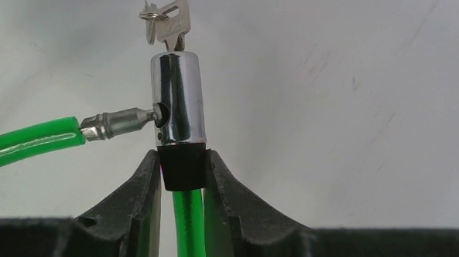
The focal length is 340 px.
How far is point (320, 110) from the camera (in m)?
0.287
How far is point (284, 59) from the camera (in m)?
0.276
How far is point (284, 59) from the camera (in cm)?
27.6
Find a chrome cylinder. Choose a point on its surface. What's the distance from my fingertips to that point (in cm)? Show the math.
Where the fingertips would meet: at (184, 156), depth ≈ 14.9 cm
Chrome cylinder: at (174, 65), depth ≈ 13.9 cm
Ahead = object depth - fingertip depth = 13.9 - 14.9 = -1.0 cm
Right of the fingertips ≈ -0.4 cm
Down from the fingertips ≈ -3.9 cm
Straight-line distance = sqrt(ahead^2 + right^2 + down^2) = sqrt((-1.0)^2 + (-0.4)^2 + (-3.9)^2) = 4.0 cm
